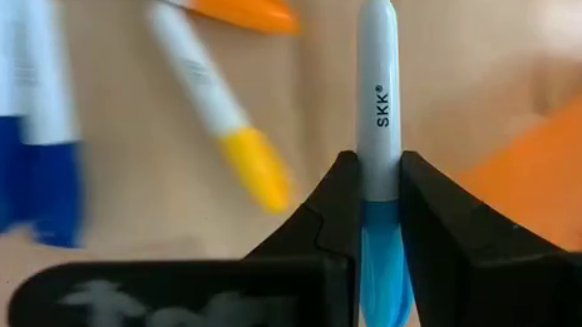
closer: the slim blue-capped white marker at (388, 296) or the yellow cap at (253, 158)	slim blue-capped white marker
